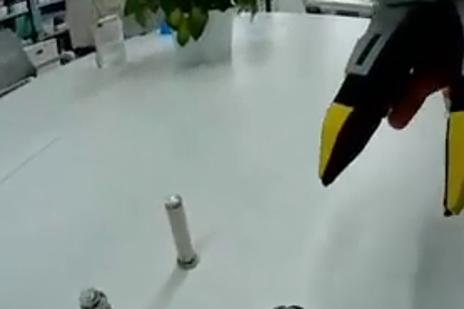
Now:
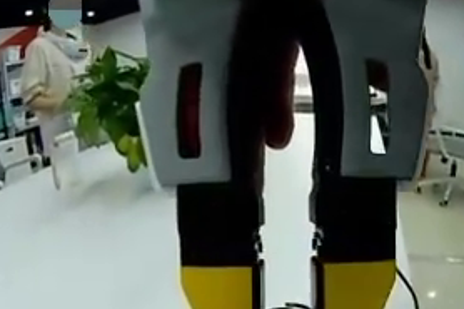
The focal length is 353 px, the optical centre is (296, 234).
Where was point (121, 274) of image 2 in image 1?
[170, 126]
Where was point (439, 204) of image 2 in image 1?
out of view
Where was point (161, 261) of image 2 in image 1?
[211, 115]
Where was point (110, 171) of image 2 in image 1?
[152, 53]
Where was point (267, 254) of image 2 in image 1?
[318, 114]
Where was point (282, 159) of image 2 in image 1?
[328, 48]
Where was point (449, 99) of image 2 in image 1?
out of view
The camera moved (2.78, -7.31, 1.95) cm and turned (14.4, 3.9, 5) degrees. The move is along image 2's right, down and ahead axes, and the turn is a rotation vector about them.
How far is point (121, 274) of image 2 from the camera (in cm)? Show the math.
In image 1: (170, 126)
Lens distortion: too large to triangulate
Depth ~ 44.0 cm
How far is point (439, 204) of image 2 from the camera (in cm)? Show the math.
In image 1: out of view, so can't triangulate
Depth ~ 265.8 cm
